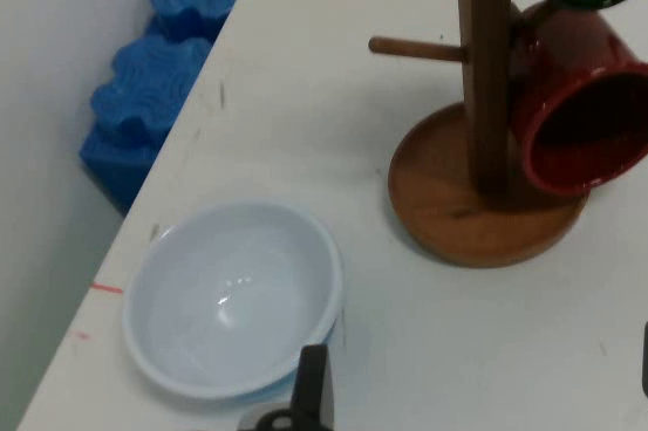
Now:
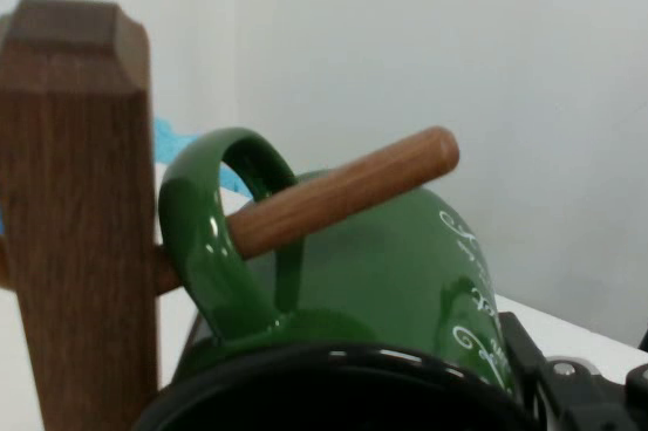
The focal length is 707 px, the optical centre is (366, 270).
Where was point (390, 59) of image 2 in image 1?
out of view
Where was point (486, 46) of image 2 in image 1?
out of view
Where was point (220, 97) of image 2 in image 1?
out of view
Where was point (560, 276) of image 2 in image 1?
out of view
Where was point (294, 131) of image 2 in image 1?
out of view
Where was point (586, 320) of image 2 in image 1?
out of view
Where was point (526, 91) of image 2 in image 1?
out of view
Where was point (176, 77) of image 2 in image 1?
out of view
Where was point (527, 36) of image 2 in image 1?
out of view
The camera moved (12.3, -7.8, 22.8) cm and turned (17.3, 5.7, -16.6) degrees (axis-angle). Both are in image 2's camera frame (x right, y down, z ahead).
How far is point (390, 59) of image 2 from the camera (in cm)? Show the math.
In image 1: out of view, so can't triangulate
Depth by eye: about 89.3 cm
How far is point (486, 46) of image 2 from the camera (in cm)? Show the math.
In image 1: out of view, so can't triangulate
Depth by eye: about 84.0 cm
